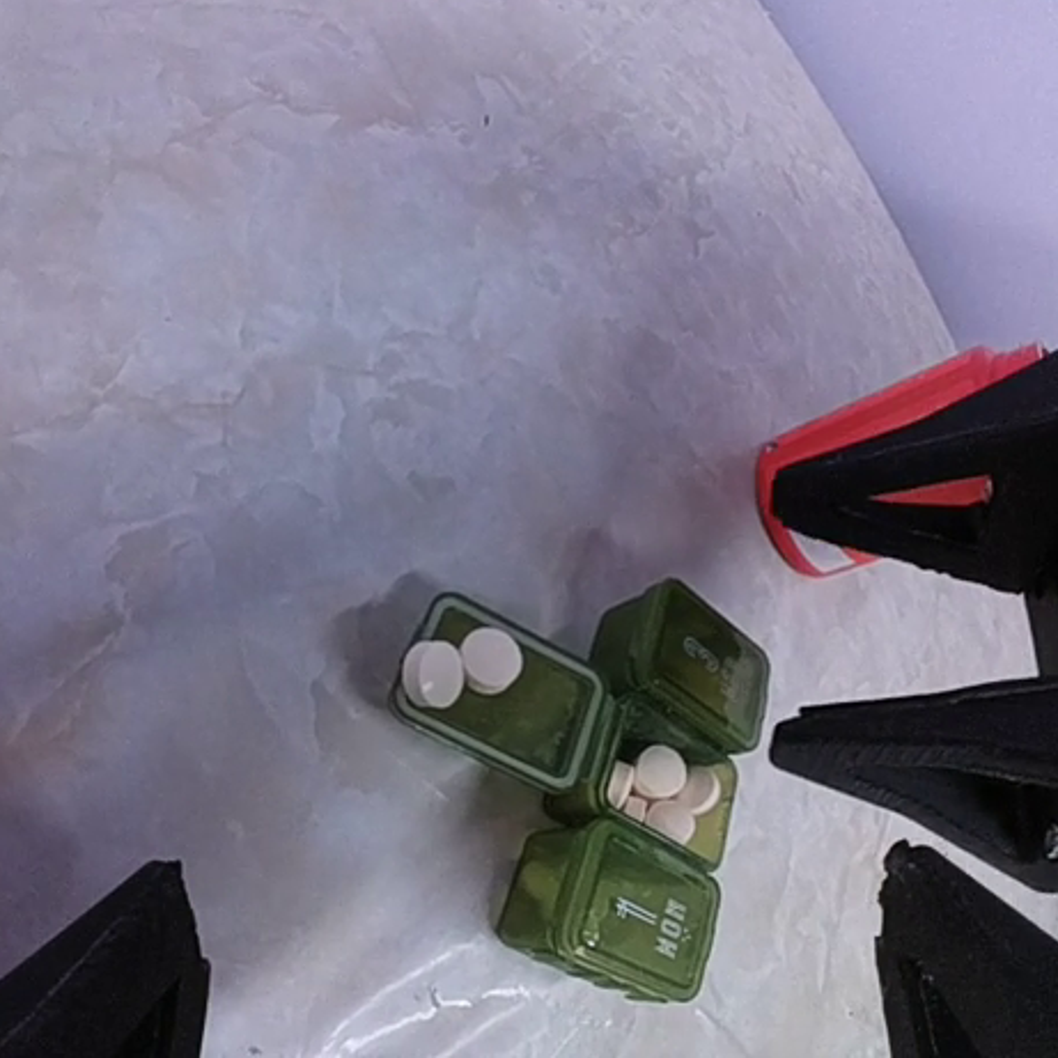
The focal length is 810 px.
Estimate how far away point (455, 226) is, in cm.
20.7
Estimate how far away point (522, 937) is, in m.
0.139
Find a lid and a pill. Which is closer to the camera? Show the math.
Lid: pixel (696, 666), depth ≈ 17.4 cm
Pill: pixel (492, 655), depth ≈ 15.2 cm
Depths: 15.2 < 17.4
Answer: pill
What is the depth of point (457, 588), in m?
0.171
